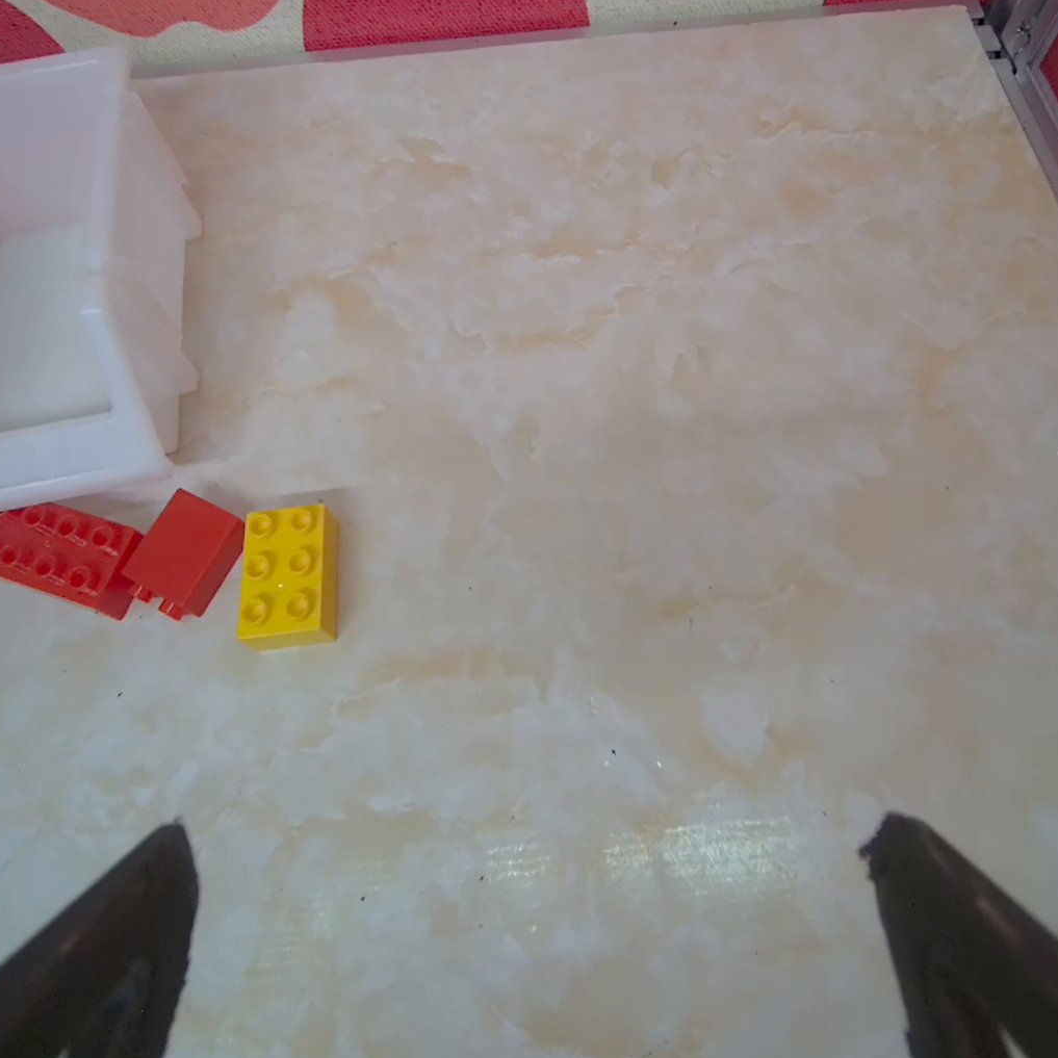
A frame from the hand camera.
I'm curious how wide the yellow lego is. Use m. Return JSON. -> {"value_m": 0.035}
Where along the depth axis is the yellow lego, counting from the camera (m)? Return JSON. -> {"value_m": 0.276}
